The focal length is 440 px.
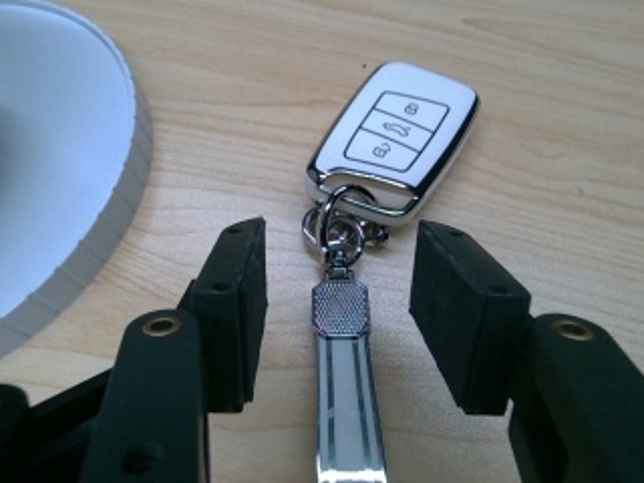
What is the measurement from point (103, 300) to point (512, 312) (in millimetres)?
118

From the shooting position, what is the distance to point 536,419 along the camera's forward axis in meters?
0.07

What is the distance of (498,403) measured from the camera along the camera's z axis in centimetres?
7.9

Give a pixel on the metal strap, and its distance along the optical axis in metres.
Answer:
(343,393), 0.110 metres

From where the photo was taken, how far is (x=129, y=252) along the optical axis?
143 mm

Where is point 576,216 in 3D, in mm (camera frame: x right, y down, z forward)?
(85, -8, 149)

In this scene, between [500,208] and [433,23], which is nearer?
[500,208]

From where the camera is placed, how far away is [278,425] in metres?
0.12

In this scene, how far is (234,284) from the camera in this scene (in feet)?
0.25

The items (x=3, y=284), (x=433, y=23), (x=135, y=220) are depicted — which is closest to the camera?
(x=3, y=284)

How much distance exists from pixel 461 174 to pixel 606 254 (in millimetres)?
52

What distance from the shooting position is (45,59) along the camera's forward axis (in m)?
0.17

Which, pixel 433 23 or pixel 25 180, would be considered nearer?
pixel 25 180

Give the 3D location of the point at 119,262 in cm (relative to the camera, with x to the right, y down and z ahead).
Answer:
(-6.7, 0.7, 14.1)

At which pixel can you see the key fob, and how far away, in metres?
(397, 135), 0.139 metres

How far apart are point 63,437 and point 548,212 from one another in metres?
0.15

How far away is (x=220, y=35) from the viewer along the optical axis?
19.0cm

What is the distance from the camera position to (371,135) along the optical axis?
0.456ft

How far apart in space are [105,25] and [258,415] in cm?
18.3
